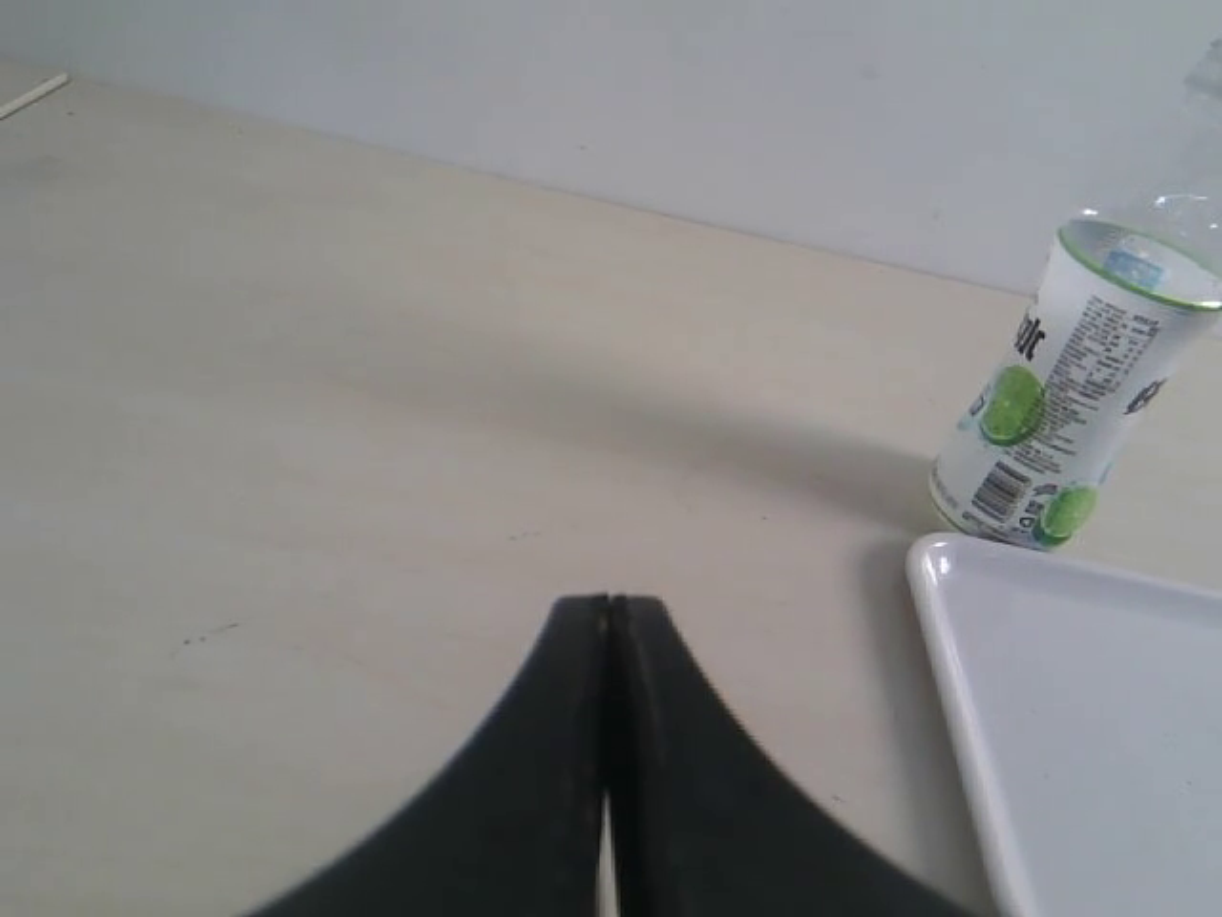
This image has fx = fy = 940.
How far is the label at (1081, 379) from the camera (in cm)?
40.1
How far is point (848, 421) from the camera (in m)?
0.498
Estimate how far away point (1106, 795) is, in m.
0.333
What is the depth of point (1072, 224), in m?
0.384
